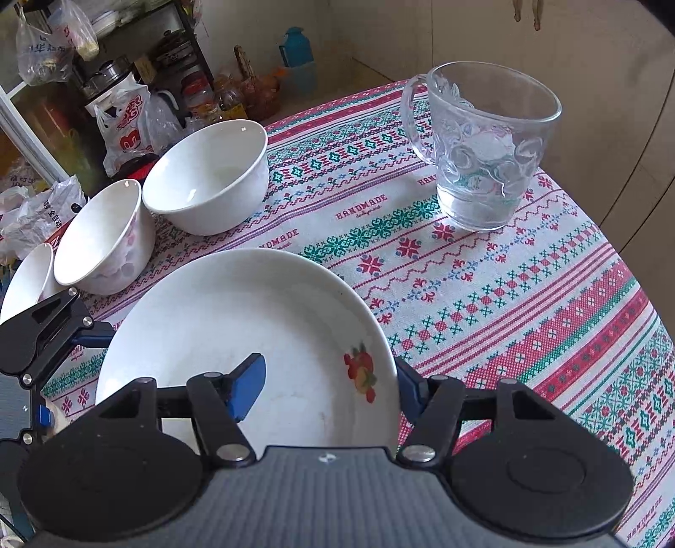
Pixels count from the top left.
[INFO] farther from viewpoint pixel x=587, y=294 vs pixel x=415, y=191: pixel x=415, y=191
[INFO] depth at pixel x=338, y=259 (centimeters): 20.8
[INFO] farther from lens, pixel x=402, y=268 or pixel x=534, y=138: pixel x=402, y=268
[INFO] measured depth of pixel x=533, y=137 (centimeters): 11.9
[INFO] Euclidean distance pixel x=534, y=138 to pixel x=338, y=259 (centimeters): 14.3
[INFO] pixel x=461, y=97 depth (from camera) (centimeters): 16.1
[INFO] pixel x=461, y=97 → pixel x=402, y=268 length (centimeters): 12.2
